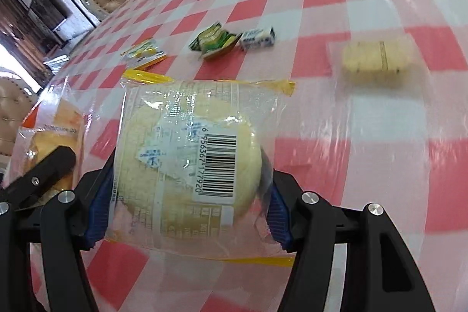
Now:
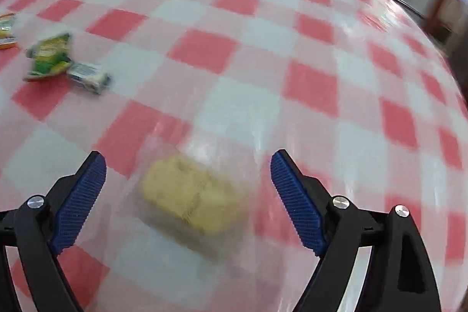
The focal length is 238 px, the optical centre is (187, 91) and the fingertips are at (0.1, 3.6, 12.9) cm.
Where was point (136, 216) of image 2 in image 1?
[350, 95]
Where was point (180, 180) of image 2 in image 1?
[365, 50]
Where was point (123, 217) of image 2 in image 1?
[342, 100]
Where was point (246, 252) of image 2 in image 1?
[434, 85]
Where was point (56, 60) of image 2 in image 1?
[222, 38]
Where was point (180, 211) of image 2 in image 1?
[378, 63]
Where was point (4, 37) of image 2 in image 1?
[155, 53]
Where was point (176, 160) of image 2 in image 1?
[355, 43]
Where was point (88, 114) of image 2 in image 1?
[273, 58]
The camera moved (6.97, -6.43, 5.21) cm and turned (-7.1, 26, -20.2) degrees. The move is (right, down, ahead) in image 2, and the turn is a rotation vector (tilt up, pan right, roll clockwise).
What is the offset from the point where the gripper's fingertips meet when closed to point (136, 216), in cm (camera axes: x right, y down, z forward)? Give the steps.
In image 1: (350, 95)
Lens distortion: large, but it has little effect on this depth
With the camera's turn undone = (350, 95) rotated by (7.1, -26, 20.2) degrees = (219, 97)
Parallax in y = 97 - 216 = -119 px
Pixels from centre = 97 - 91 = 6 px
Depth = (focal length * move down - pixels from centre * move ahead) / parallax = (238 * (-6.43) - 6 * 5.21) / (-119) = (-1530.34 - 31.26) / (-119) = -1561.6 / (-119) = 13.1 cm
Right of the camera ≈ -3.2 cm
Down from the camera ≈ 7.8 cm
Offset = (right, down, depth) - fingertips = (-3.2, 7.8, 13.1) - (0.1, 3.6, 12.9) = (-3.3, 4.2, 0.2) cm
Between the fingers? no
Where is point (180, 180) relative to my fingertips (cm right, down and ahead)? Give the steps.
In image 1: (365, 50)
Lens distortion: large, but it has little effect on this depth
With the camera's turn undone = (365, 50) rotated by (7.1, -26, 20.2) degrees = (242, 66)
Parallax in y = 66 - 180 = -114 px
Pixels from centre = 66 - 91 = -25 px
Depth = (focal length * move down - pixels from centre * move ahead) / parallax = (238 * (-6.43) - (-25) * 5.21) / (-114) = (-1530.34 - (-130.25)) / (-114) = -1400.09 / (-114) = 12.3 cm
Right of the camera ≈ -0.4 cm
Down from the camera ≈ 4.8 cm
Offset = (right, down, depth) - fingertips = (-0.4, 4.8, 12.3) - (0.1, 3.6, 12.9) = (-0.5, 1.2, -0.6) cm
Between the fingers? yes
